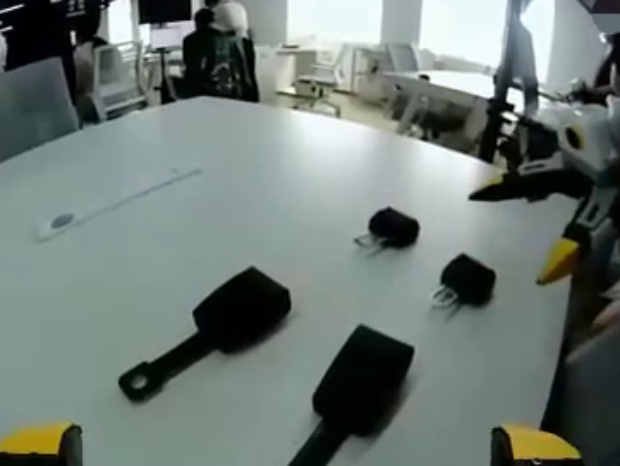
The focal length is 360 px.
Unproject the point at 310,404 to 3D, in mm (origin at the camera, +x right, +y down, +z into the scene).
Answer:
(1, 122, 239)

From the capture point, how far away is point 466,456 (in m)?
0.201

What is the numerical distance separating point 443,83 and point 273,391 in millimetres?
2159

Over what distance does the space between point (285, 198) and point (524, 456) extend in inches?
17.77

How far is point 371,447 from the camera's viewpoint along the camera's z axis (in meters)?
0.211

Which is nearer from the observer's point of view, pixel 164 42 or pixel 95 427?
pixel 95 427

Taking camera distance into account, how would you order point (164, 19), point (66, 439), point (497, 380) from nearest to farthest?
point (66, 439) → point (497, 380) → point (164, 19)

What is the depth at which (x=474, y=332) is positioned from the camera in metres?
0.302

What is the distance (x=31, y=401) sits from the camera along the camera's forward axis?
206 millimetres

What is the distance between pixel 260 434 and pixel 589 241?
33.4cm

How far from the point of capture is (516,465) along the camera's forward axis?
7.0 cm

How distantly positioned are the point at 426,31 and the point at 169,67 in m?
3.022

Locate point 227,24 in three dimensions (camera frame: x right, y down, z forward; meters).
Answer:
(-0.668, -1.791, 2.695)

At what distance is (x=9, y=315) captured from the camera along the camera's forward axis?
0.278 meters

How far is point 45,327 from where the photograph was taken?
274mm

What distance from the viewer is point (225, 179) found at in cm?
55.0

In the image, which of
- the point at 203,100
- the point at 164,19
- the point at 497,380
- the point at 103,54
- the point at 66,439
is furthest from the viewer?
the point at 164,19

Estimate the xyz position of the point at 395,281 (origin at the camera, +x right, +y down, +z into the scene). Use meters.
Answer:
(0.088, 0.048, 0.361)

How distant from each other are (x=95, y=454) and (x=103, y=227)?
0.315 metres

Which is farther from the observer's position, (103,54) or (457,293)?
(103,54)

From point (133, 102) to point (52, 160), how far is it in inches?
80.77

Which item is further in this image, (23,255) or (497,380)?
(23,255)

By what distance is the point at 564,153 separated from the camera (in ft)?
1.032
